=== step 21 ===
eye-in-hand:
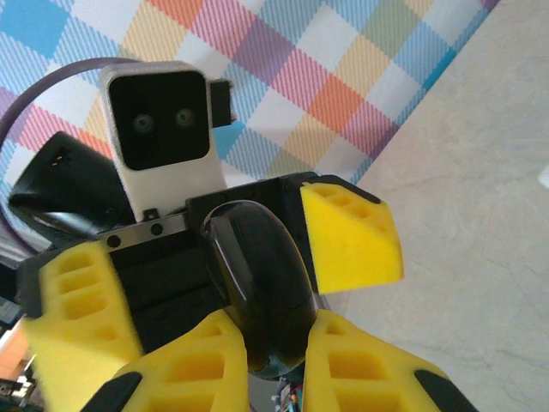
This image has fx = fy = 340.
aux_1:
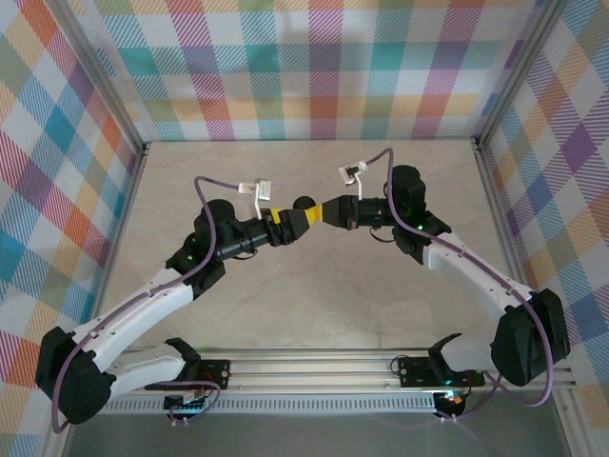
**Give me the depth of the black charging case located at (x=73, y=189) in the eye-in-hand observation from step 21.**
21.8 centimetres.

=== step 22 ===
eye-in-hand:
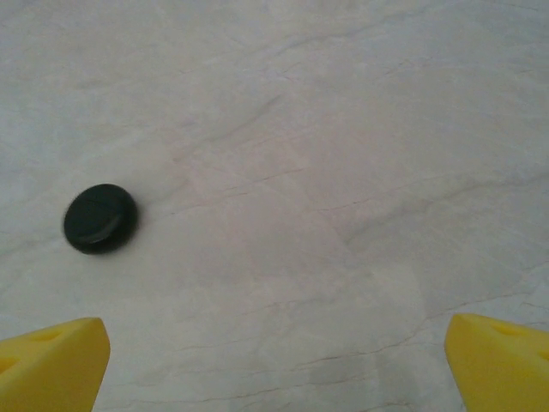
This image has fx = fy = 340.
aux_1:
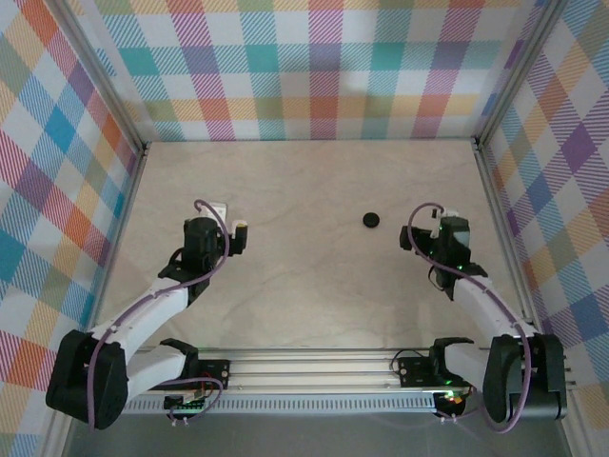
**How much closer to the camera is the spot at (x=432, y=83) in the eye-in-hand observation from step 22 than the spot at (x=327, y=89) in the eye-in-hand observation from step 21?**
42.5 centimetres.

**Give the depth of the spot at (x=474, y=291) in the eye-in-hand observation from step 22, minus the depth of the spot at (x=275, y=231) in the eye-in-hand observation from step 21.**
9.4 centimetres.

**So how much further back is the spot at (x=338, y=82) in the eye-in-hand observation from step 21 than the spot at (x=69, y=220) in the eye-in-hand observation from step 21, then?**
43.9 centimetres.

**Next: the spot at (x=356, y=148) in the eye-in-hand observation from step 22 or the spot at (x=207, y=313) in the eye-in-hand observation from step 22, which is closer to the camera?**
The spot at (x=207, y=313) in the eye-in-hand observation from step 22.

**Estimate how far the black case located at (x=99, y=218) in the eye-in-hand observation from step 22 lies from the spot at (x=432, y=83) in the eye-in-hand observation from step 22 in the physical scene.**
25.0 centimetres.

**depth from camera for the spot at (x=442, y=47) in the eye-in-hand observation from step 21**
66.4 centimetres.

